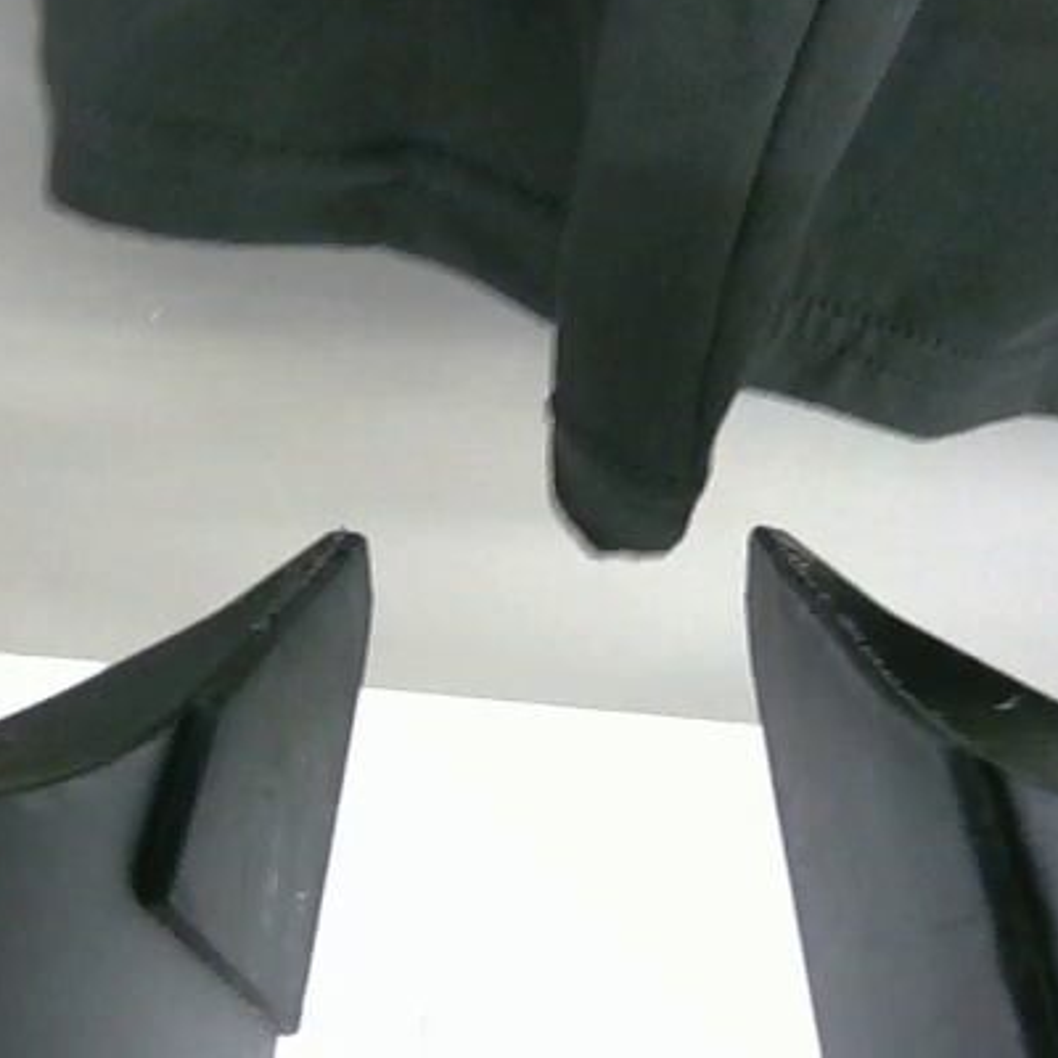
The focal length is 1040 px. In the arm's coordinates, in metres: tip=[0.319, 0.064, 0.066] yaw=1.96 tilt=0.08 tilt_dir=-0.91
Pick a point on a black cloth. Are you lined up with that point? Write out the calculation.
Black cloth: pixel (932, 112)
Where the gripper would land: (579, 307)
Error right in the image ~ 0.048 m
Error up in the image ~ 0.044 m
Image right, in the arm's axes = (cos(yaw), sin(yaw)) = (cos(1.96), sin(1.96)) = (-0.379, 0.925)
Image up, in the arm's axes = (-sin(yaw), cos(yaw)) = (-0.925, -0.379)
Move = error right * image right + error up * image up = 0.048 * (-0.379, 0.925) + 0.044 * (-0.925, -0.379) = (-0.059, 0.028) m
New position = tip + move = (0.319, 0.064) + (-0.059, 0.028) = (0.260, 0.092) m
Length of the move = sqrt((-0.059)**2 + 0.028**2) = 0.065 m
Lined up (within 0.02 m)? 0.065 >= 0.02, so no
